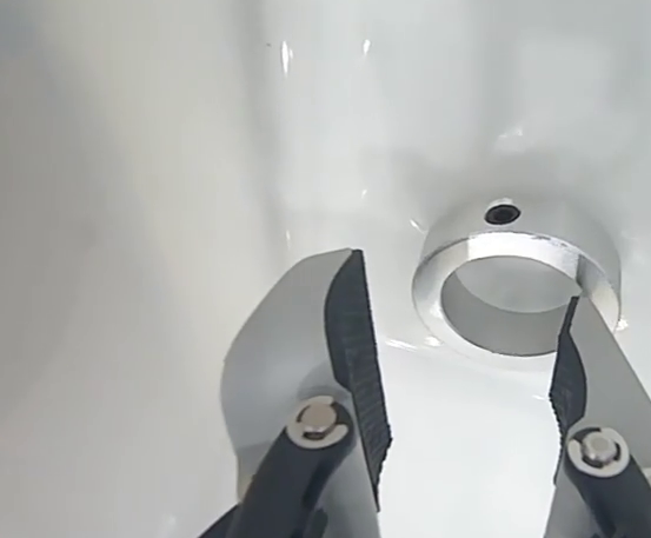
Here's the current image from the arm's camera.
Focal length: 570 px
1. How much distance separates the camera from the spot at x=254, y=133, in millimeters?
137 mm
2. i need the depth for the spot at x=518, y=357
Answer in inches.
5.4 in
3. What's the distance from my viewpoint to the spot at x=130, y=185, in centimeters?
16.4 cm
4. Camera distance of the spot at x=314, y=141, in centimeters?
13.2 cm
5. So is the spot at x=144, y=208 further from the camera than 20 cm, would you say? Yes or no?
no
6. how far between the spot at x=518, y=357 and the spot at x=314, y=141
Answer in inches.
2.8 in
